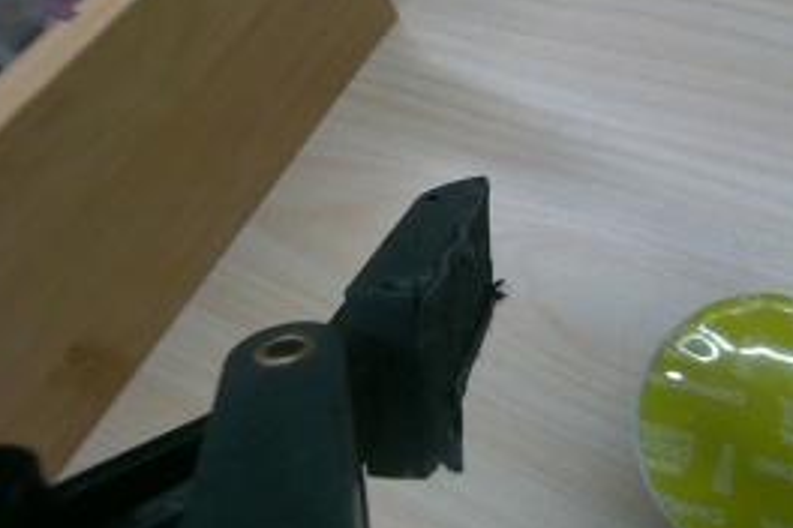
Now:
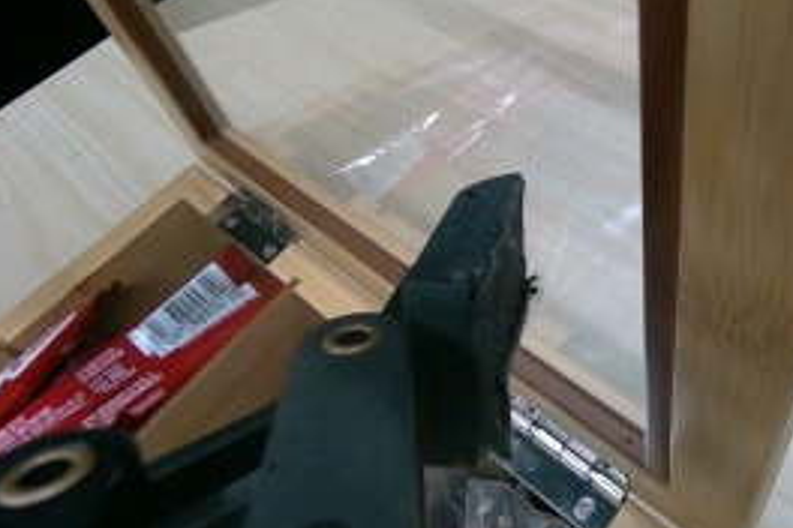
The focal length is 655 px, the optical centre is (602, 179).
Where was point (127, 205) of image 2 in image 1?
out of view
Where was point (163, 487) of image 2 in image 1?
on the gripper
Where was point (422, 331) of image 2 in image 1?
on the gripper
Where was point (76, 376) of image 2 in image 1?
out of view
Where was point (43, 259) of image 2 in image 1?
out of view
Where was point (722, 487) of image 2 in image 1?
out of view
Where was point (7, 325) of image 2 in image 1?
out of view
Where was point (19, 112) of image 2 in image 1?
out of view
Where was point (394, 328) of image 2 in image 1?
on the gripper
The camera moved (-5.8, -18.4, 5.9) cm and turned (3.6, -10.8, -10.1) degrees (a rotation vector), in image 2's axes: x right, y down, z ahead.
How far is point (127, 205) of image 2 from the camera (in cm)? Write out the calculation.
Same point in image 1: out of view, so can't triangulate
Depth by eye ≈ 34.0 cm
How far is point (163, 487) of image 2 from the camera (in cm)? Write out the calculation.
Same point in image 1: it moves with the camera, so can't triangulate
Depth by eye ≈ 5.7 cm
